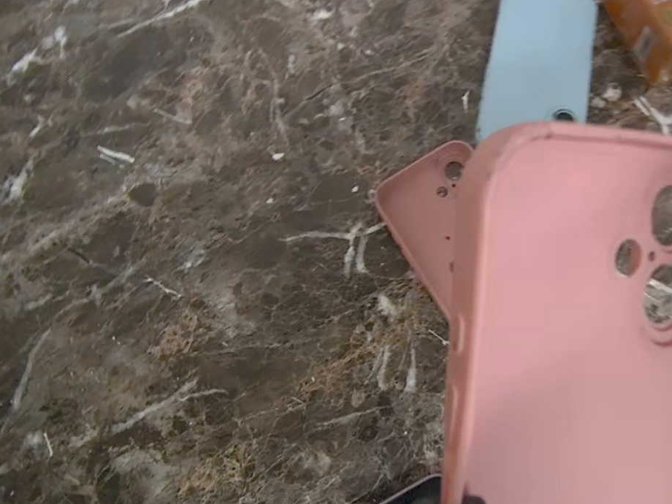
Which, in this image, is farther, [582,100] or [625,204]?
[582,100]

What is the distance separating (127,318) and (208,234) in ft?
0.207

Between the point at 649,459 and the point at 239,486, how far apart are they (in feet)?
0.743

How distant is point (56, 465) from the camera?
299mm

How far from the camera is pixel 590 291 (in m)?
0.094

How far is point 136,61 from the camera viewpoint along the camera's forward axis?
1.268 feet

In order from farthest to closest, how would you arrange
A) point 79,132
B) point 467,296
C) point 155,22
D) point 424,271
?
point 155,22
point 79,132
point 424,271
point 467,296

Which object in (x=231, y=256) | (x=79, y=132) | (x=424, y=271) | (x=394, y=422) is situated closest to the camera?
(x=394, y=422)

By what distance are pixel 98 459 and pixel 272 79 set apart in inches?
9.55

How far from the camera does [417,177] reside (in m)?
0.322

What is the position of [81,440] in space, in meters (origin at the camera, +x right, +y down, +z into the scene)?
(-0.132, 0.095, 0.302)

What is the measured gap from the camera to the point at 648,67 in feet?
1.046

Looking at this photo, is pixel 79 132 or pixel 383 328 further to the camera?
pixel 79 132

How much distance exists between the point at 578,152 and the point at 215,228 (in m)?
0.272

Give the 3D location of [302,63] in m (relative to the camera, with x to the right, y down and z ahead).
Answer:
(-0.021, -0.128, 0.369)

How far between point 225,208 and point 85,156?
100mm

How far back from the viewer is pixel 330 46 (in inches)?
14.65

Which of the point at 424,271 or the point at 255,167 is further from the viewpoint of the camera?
the point at 255,167

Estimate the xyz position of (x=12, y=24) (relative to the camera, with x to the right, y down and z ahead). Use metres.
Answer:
(-0.223, -0.153, 0.411)

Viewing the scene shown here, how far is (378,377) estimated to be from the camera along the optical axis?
0.940 ft

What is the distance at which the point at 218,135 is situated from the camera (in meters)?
0.357

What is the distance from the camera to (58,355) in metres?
0.321

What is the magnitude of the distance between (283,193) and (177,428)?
14.2cm
